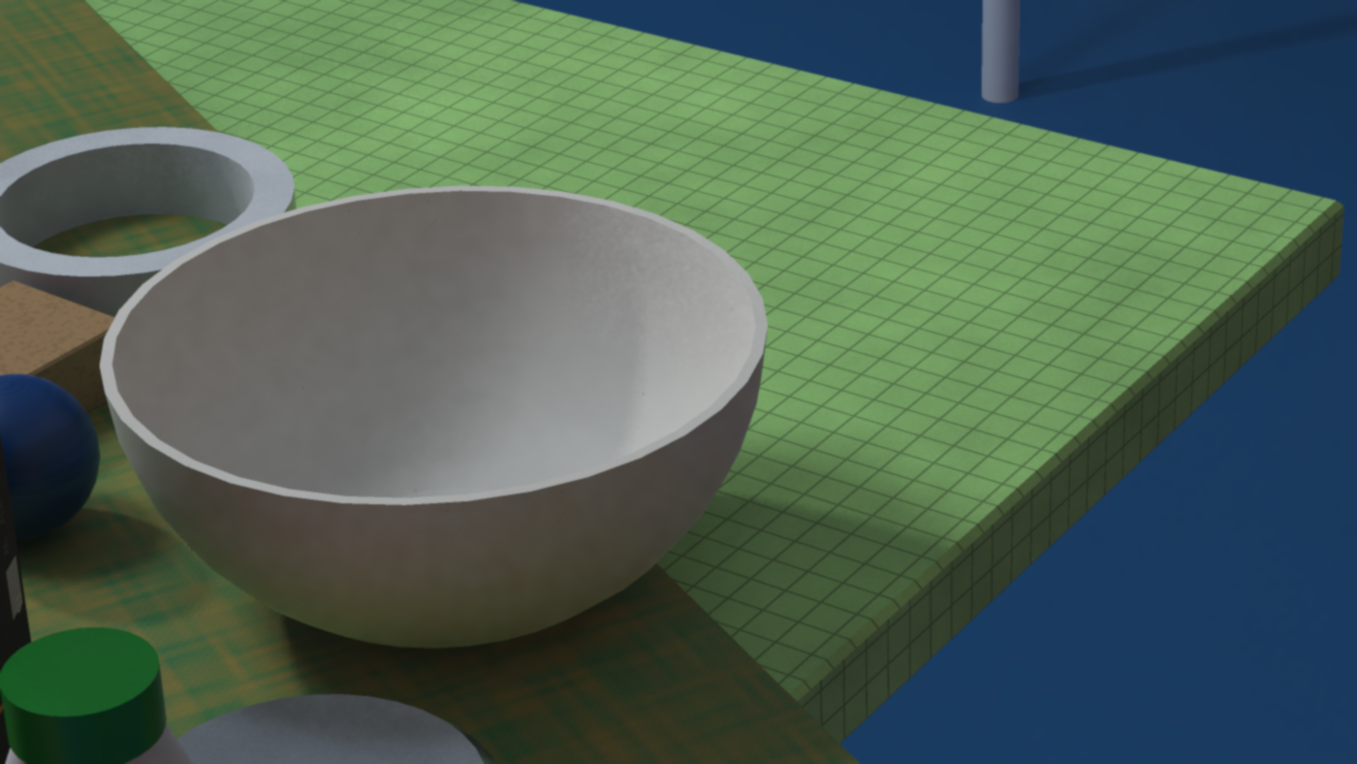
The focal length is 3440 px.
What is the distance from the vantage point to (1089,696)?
1.935 metres

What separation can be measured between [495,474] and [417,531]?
129 millimetres

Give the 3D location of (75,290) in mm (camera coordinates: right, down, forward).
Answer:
(-171, -26, 974)

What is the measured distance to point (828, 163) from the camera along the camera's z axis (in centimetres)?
108.0

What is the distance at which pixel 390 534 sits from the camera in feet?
2.549

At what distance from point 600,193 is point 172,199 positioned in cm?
13.2

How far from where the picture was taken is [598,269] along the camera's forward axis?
0.907 meters

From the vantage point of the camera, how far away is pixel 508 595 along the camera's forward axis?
2.614 feet

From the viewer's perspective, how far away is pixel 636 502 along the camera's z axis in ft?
2.602

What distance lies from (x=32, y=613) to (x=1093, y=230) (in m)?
0.350

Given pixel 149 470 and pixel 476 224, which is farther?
pixel 476 224

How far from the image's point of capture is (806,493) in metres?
0.905

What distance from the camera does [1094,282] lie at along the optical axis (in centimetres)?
100.4

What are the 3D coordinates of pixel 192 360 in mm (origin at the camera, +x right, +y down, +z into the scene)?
(-125, -6, 883)

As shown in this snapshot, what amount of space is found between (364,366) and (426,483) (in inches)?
1.45

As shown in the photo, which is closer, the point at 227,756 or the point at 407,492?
the point at 227,756

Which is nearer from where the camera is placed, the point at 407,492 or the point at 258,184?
the point at 407,492
